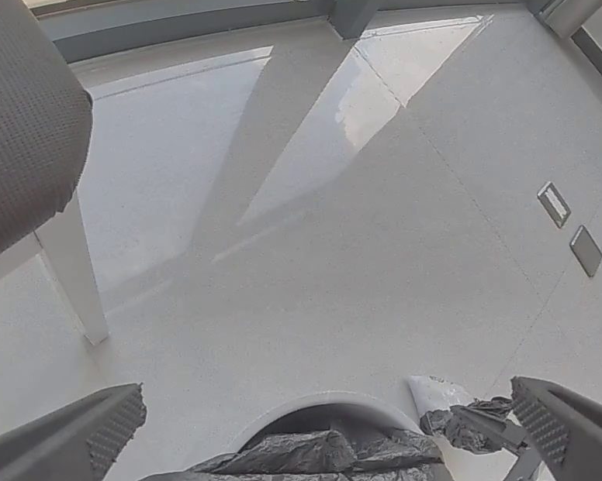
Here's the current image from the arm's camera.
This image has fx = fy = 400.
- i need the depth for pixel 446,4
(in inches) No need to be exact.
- about 50 inches
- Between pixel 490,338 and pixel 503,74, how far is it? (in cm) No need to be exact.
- about 99 centimetres
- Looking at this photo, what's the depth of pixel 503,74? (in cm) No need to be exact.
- about 125 centimetres
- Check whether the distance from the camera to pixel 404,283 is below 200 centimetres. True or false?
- true
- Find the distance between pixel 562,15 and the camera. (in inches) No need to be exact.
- about 64 inches
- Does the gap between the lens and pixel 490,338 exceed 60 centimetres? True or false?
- true
